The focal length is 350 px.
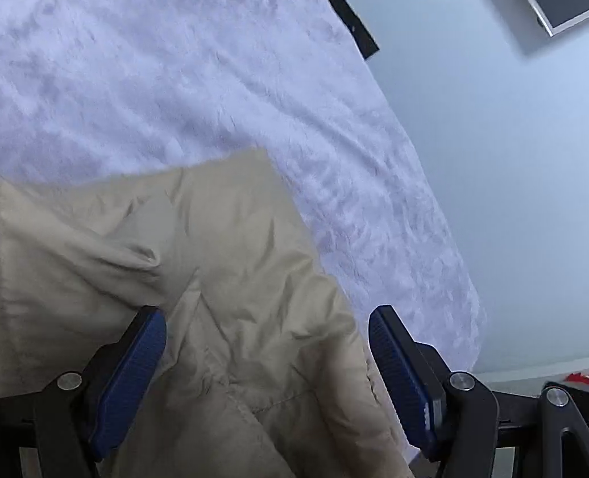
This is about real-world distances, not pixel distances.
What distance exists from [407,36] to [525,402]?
1.292 m

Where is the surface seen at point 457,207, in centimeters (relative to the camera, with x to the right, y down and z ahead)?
(63.1, -11.2, 124.8)

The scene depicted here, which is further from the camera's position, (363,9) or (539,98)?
(363,9)

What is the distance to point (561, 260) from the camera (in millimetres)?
1051

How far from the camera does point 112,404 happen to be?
0.230 ft

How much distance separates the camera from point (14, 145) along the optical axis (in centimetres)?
19.1

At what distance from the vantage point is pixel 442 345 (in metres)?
0.416

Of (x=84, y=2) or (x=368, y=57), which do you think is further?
(x=368, y=57)

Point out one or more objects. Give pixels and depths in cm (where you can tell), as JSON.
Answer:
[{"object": "beige puffer jacket", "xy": [227, 342]}, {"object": "white bedspread", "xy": [104, 17], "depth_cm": 25.4}]

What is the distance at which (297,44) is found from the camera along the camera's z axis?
1.338 feet

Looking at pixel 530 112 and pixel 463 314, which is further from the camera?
pixel 530 112

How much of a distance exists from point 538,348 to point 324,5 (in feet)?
5.070

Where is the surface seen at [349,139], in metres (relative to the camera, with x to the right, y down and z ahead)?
(0.068, -0.121, 0.415)

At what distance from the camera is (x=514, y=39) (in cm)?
83.2

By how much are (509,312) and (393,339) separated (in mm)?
1498

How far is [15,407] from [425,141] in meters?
1.345

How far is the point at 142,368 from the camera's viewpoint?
93 millimetres

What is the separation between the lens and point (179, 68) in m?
0.301
